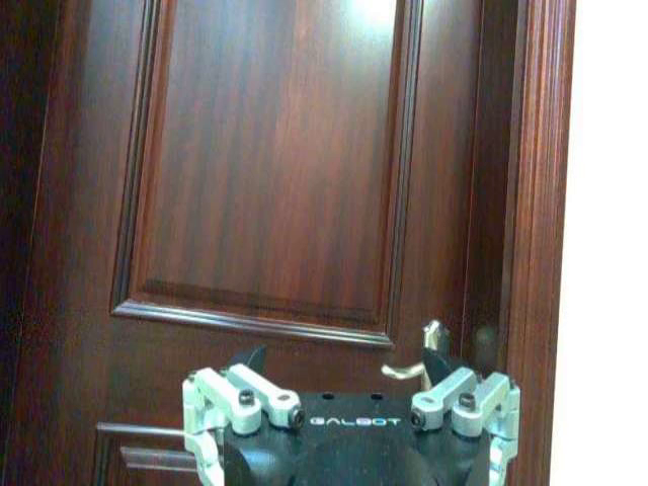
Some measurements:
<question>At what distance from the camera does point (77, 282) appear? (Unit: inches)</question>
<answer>18.0 inches</answer>
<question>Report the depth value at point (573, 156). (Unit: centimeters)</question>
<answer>47.5 centimeters</answer>
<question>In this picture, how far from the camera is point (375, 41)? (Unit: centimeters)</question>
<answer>54.3 centimeters</answer>
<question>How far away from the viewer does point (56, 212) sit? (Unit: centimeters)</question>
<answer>45.6 centimeters</answer>
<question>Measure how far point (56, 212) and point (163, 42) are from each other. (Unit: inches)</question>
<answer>9.4 inches</answer>
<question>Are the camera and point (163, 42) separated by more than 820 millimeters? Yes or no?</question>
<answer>no</answer>
